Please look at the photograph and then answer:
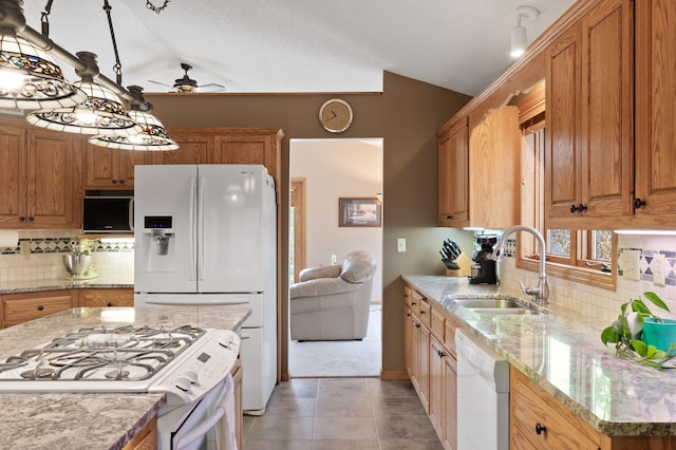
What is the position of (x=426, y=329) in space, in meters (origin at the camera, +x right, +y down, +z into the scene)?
(0.59, 0.69, 2.90)

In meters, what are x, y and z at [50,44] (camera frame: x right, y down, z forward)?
(-0.86, -0.54, 1.30)

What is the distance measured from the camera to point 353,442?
9.03 feet

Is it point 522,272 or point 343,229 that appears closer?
point 522,272

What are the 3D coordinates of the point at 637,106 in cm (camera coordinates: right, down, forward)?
(92, -37, 134)

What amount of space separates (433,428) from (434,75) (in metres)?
2.72

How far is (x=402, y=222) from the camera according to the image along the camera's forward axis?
3902 mm

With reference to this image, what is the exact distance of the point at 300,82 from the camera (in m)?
4.03

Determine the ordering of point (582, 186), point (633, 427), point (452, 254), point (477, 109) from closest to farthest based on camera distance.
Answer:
1. point (633, 427)
2. point (582, 186)
3. point (477, 109)
4. point (452, 254)

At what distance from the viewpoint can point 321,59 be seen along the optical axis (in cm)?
349

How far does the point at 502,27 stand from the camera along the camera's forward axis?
2.56 meters

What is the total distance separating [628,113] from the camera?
138cm

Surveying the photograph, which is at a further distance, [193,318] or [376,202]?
[376,202]

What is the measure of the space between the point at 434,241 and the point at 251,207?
1.69 m

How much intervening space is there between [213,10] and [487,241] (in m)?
2.48

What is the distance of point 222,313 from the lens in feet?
7.35

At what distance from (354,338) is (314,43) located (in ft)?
10.6

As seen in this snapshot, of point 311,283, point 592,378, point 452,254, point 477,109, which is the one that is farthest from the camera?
point 311,283

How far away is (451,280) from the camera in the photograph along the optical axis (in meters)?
3.42

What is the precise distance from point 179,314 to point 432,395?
64.0 inches

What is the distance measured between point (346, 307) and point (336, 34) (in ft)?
9.77

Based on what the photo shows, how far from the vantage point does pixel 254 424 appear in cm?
301

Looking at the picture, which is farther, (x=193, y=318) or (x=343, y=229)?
(x=343, y=229)
